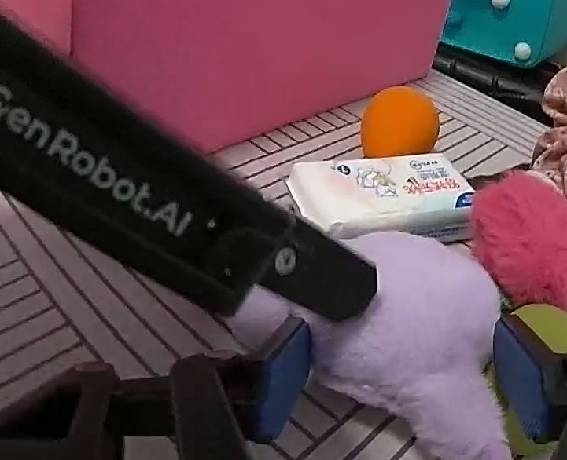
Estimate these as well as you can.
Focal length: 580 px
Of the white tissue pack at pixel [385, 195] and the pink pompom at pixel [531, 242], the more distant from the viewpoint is the white tissue pack.
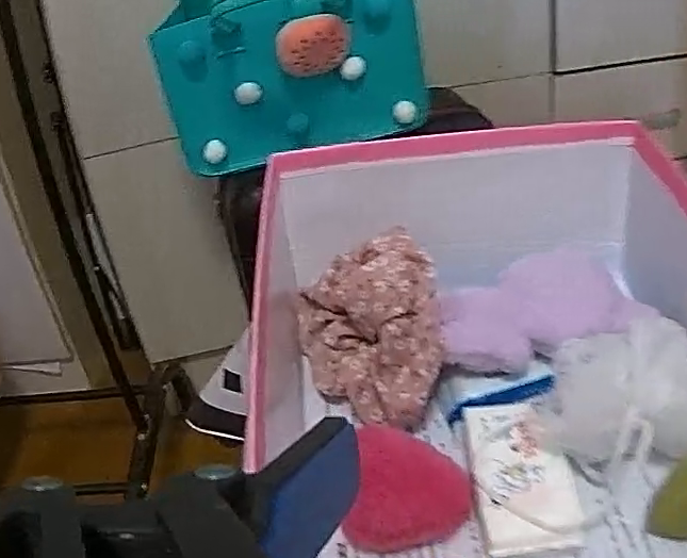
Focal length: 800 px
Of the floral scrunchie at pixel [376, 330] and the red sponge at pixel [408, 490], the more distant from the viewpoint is the floral scrunchie.
